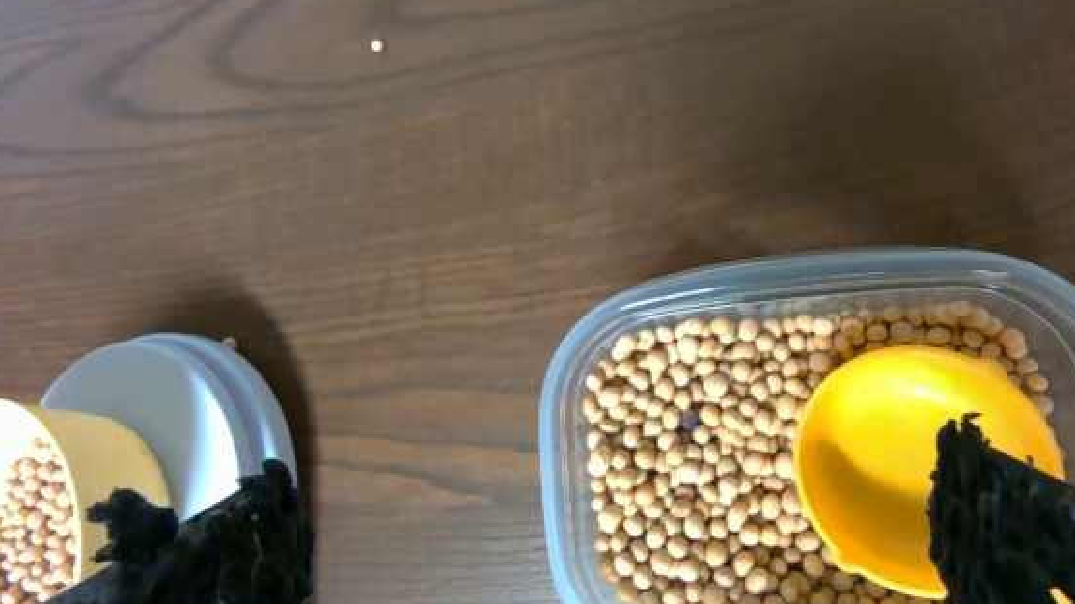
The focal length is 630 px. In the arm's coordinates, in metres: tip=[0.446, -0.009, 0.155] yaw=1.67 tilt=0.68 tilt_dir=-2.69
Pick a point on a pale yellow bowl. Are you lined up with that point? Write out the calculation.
Pale yellow bowl: at (107, 454)
Spot straight below the gripper: (695, 467)
Gap right in the picture: about -0.230 m
Gap up in the picture: about 0.000 m
Picture right, in the arm's axes = (cos(yaw), sin(yaw)) = (cos(1.67), sin(1.67)) = (-0.099, 0.995)
Picture up, in the arm's axes = (-sin(yaw), cos(yaw)) = (-0.995, -0.099)
Move = gap right * picture right + gap up * picture up = -0.230 * (-0.099, 0.995) + 0.000 * (-0.995, -0.099) = (0.023, -0.229) m
Goal = tip + move = (0.446, -0.009) + (0.023, -0.229) = (0.469, -0.238) m
Length of the move = sqrt(0.023^2 + (-0.229)^2) = 0.230 m
Lined up (within 0.02 m)? 0.230 >= 0.02, so no
